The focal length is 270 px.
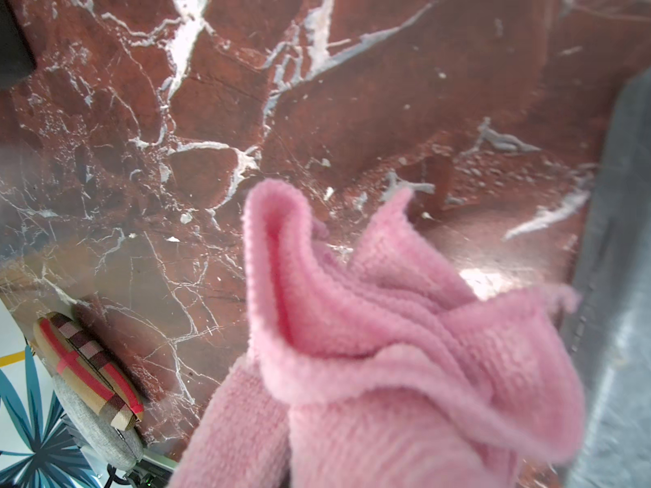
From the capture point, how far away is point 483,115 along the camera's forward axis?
4.16 inches

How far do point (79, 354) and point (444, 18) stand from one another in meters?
0.45

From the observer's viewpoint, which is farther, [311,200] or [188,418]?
[188,418]

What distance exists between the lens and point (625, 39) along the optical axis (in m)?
0.08

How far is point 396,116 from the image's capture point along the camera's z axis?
0.12 meters

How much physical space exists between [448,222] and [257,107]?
114 millimetres

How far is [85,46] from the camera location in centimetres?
18.9

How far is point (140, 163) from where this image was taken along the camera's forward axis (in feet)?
0.68

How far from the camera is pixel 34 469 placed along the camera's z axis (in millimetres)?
558

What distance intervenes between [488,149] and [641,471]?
0.409ft

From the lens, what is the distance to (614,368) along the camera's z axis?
8.6 centimetres

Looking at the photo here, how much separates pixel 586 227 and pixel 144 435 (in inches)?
21.72

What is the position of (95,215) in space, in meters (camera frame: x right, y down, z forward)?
(-0.205, -0.024, 0.260)

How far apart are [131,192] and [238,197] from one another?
0.354 ft

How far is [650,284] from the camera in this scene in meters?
0.07

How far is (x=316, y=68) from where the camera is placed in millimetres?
129

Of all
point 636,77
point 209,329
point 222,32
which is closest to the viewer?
point 636,77

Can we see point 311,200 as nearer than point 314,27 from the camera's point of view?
No

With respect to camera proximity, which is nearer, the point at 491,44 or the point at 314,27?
the point at 491,44

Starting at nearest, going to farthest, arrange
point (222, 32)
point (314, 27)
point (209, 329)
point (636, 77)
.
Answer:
1. point (636, 77)
2. point (314, 27)
3. point (222, 32)
4. point (209, 329)

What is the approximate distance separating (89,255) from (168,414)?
20.1 cm

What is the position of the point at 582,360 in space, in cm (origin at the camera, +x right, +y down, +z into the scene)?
(9.7, 4.1, 9.7)

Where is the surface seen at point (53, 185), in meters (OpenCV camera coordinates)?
(-0.253, -0.051, 0.273)
